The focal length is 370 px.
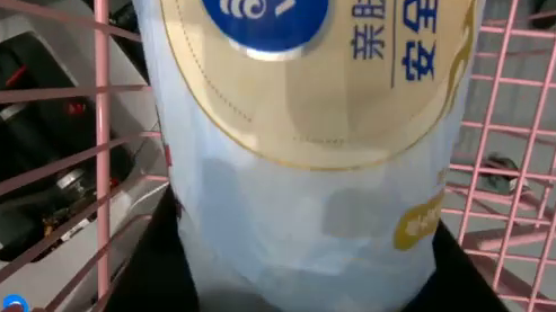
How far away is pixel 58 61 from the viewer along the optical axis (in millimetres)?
578

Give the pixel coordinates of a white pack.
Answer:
[312, 154]

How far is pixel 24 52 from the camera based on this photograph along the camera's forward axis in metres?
0.572

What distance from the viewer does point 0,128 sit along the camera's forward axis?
59.1 centimetres

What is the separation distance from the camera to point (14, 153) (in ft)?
1.981

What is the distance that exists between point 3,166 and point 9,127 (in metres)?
0.071

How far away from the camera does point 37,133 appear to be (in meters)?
0.600

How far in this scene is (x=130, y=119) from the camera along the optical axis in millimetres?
578

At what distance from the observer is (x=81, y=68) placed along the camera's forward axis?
57.5cm

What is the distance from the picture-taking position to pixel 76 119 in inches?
23.89

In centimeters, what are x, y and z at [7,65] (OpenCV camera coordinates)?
(-45.9, -15.3, 60.3)

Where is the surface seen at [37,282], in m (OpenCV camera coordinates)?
(-0.418, 0.219, 0.623)
